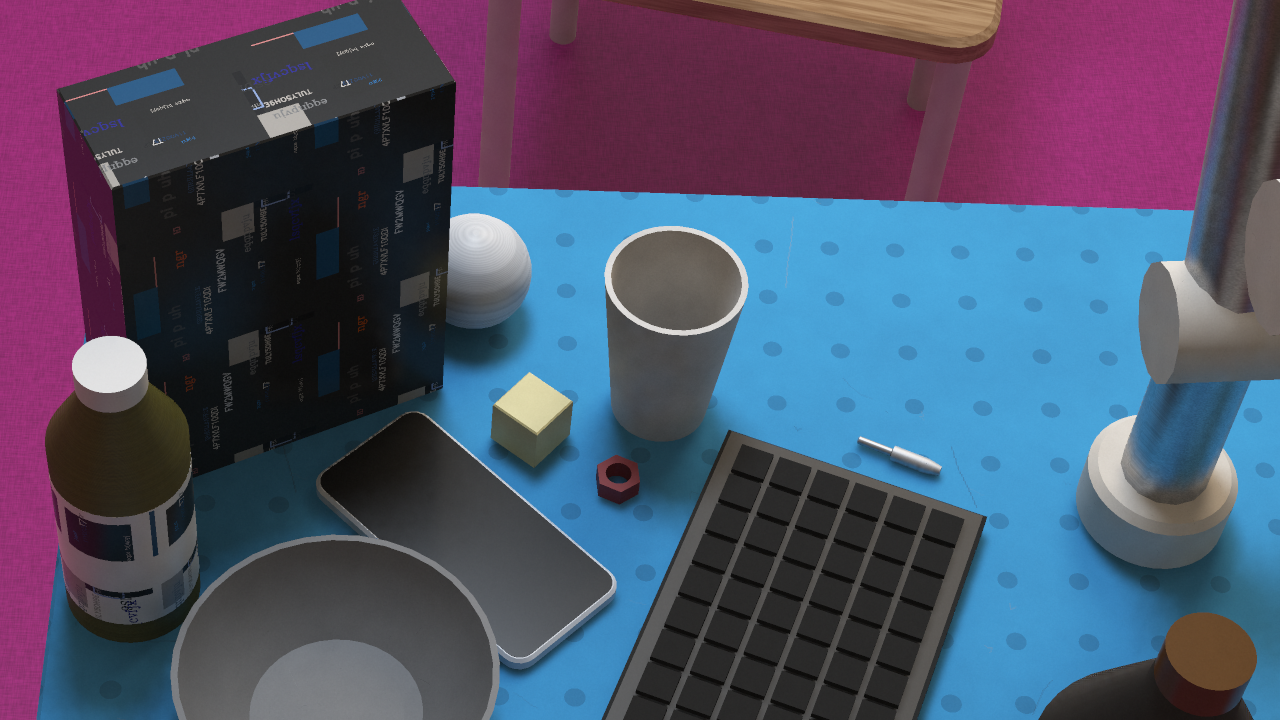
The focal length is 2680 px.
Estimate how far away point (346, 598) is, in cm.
120.4
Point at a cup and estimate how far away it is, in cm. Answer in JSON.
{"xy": [672, 297], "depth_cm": 128.8}
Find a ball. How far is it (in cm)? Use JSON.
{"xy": [485, 271], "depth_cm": 129.0}
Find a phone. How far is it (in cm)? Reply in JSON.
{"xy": [470, 533], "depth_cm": 124.3}
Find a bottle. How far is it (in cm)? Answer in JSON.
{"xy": [123, 497], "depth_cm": 111.5}
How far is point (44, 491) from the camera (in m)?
2.388
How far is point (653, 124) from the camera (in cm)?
273.9
